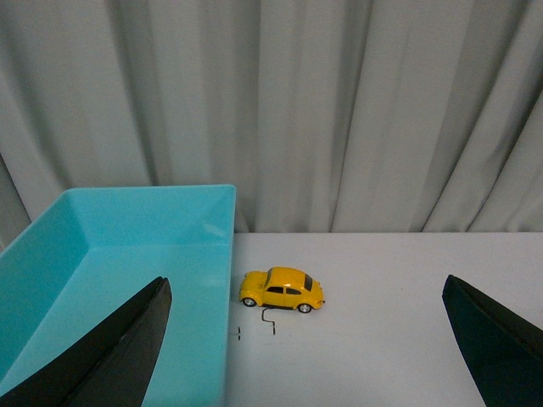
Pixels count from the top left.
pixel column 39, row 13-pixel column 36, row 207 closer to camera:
pixel column 39, row 13
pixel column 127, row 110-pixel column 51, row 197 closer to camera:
pixel column 127, row 110
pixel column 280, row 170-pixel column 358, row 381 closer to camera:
pixel column 358, row 381
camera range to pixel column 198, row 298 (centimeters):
43.7
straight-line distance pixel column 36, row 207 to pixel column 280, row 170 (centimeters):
39.0
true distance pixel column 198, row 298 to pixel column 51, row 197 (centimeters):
28.7
